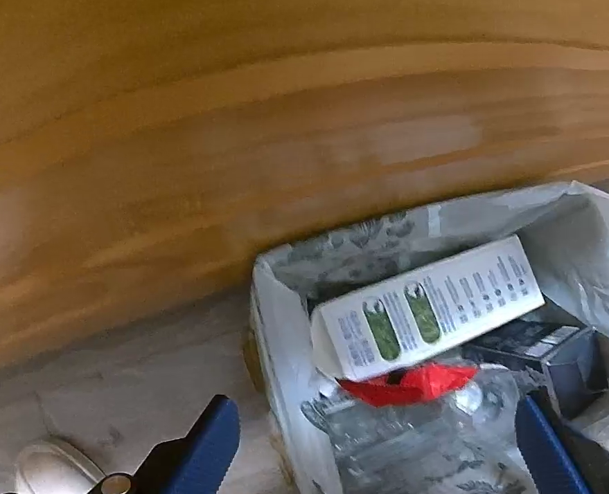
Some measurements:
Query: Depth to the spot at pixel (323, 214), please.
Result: 21.1cm
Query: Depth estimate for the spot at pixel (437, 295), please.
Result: 34.0cm
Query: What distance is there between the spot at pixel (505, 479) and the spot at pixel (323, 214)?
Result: 22.5cm
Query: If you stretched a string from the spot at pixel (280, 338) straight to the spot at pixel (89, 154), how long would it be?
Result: 15.6cm
